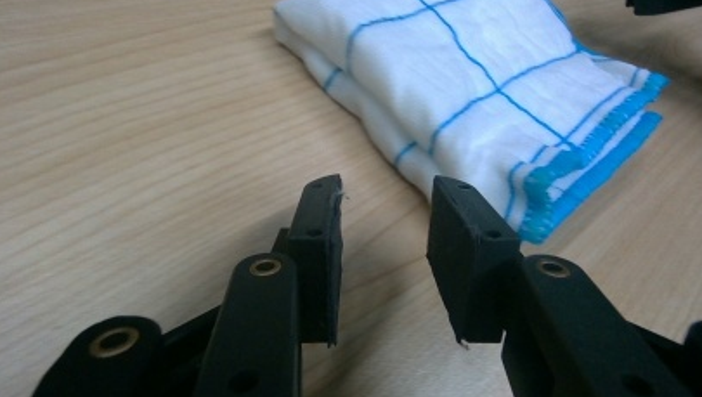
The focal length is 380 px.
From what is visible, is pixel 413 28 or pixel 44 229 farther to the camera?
pixel 413 28

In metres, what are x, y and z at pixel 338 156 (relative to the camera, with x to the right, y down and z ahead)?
(-0.004, -0.015, 0.140)

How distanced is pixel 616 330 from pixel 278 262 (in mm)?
54

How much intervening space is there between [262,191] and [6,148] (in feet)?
0.249

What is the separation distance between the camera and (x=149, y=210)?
0.112 meters

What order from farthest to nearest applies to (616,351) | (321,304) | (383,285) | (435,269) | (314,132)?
1. (314,132)
2. (383,285)
3. (435,269)
4. (321,304)
5. (616,351)

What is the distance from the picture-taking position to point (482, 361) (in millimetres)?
111

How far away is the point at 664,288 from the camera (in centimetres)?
14.2

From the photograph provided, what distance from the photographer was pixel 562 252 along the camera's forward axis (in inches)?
5.52

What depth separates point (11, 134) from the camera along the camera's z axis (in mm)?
114

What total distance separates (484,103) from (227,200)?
9.9 centimetres

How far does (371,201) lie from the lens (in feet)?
0.433

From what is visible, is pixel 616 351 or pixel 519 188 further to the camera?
pixel 519 188

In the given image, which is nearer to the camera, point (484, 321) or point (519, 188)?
point (484, 321)

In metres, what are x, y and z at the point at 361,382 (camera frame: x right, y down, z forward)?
(0.003, 0.049, 0.100)

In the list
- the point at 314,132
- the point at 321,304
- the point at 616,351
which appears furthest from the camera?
the point at 314,132

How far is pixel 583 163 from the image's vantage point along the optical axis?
0.442 ft

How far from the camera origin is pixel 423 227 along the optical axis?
0.132 metres

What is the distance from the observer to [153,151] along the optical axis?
0.123 meters

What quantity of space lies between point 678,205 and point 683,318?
61 mm

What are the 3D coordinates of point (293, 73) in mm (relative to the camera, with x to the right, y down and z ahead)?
(-24, -53, 159)

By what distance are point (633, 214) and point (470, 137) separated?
9.2 cm

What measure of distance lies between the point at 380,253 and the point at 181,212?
0.063 m
